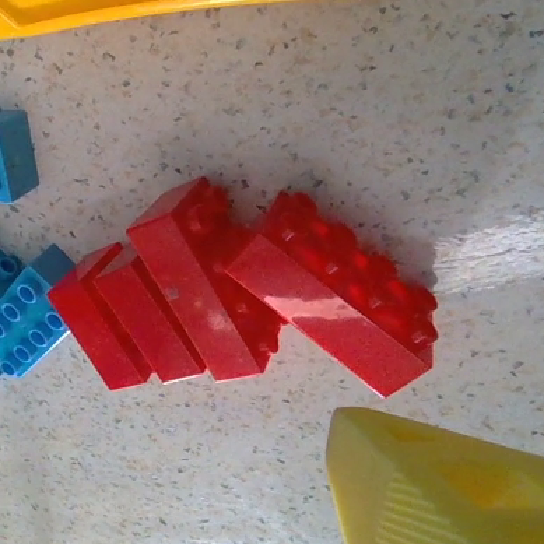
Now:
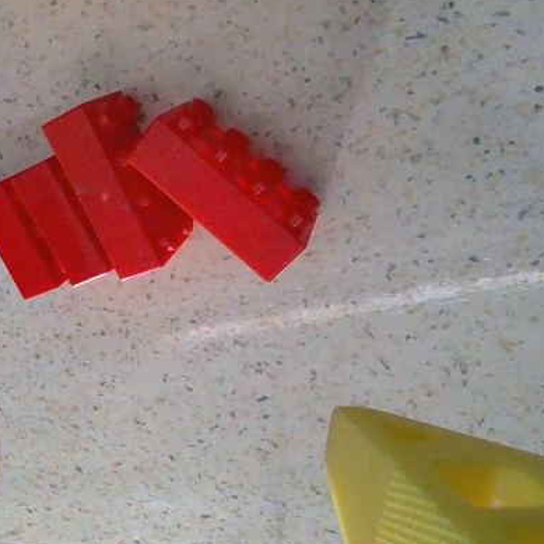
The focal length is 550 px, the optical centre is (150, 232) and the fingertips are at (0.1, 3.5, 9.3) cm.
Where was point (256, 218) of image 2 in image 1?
[373, 335]
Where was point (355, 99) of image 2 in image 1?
[483, 194]
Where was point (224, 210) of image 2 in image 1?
[336, 325]
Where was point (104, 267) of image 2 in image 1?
[197, 367]
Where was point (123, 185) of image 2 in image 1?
[218, 291]
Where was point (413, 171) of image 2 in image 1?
out of view
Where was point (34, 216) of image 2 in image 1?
[118, 314]
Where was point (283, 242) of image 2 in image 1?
[404, 362]
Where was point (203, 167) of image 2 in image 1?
[312, 281]
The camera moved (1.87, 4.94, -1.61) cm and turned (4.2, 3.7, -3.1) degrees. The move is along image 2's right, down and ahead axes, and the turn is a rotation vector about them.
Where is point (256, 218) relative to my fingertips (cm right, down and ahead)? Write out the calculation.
In image 1: (373, 335)
Lens distortion: small
Without the rotation = (373, 335) rotated by (-4.2, -3.7, 3.1) degrees = (329, 385)
Parallax in y = 385 - 218 = 167 px
Pixels from centre = 385 - 232 = 153 px
Depth = (focal length * move down - pixels from centre * move ahead) / parallax = (550 * 4.94 - 153 * (-1.61)) / 167 = (2717 - (-246.33)) / 167 = 2963.33 / 167 = 17.7 cm
Right of the camera = (x - centre x) * depth / focal length = (256 - 150) * 17.7 / 550 = 3.4 cm
Down from the camera = (y - centre y) * depth / focal length = (218 - 232) * 17.7 / 550 = -0.5 cm
Offset = (right, down, depth) - fingertips = (3.4, -0.5, 17.7) - (0.1, 3.5, 9.3) = (3.3, -4.0, 8.4) cm
Would the fingertips close on that exact spot? no
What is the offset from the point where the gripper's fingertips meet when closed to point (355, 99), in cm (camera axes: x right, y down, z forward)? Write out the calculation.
In image 1: (483, 194)
Lens distortion: small
Without the rotation = (483, 194) rotated by (-4.2, -3.7, 3.1) degrees = (436, 251)
Parallax in y = 251 - 99 = 152 px
Pixels from centre = 251 - 232 = 19 px
Depth = (focal length * move down - pixels from centre * move ahead) / parallax = (550 * 4.94 - 19 * (-1.61)) / 152 = (2717 - (-30.59)) / 152 = 2747.59 / 152 = 18.1 cm
Right of the camera = (x - centre x) * depth / focal length = (355 - 150) * 18.1 / 550 = 6.7 cm
Down from the camera = (y - centre y) * depth / focal length = (99 - 232) * 18.1 / 550 = -4.4 cm
Offset = (right, down, depth) - fingertips = (6.7, -4.4, 18.1) - (0.1, 3.5, 9.3) = (6.6, -7.9, 8.8) cm
Would the fingertips close on that exact spot? no
